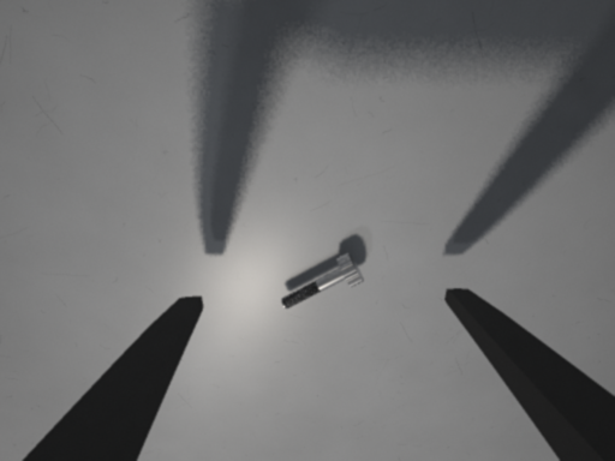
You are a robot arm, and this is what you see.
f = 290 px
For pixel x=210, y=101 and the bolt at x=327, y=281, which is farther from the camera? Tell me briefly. Of the two, pixel x=210, y=101 and the bolt at x=327, y=281, the farther is the bolt at x=327, y=281.
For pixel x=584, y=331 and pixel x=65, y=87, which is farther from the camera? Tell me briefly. Of the two, pixel x=584, y=331 and pixel x=65, y=87, the farther is pixel x=584, y=331.
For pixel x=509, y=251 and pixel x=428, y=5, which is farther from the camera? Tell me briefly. Of the two, pixel x=509, y=251 and pixel x=428, y=5, the farther is pixel x=509, y=251.
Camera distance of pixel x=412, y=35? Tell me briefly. From where the picture was taken, pixel x=412, y=35 is about 4.0 inches away.
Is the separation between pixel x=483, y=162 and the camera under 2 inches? no
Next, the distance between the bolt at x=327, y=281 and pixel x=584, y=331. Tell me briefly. distance from the bolt at x=327, y=281 to pixel x=584, y=331 is roughly 5.6 inches
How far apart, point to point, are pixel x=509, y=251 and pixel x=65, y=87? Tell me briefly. A string stretched from pixel x=509, y=251 to pixel x=65, y=87 would measure 7.6 inches.
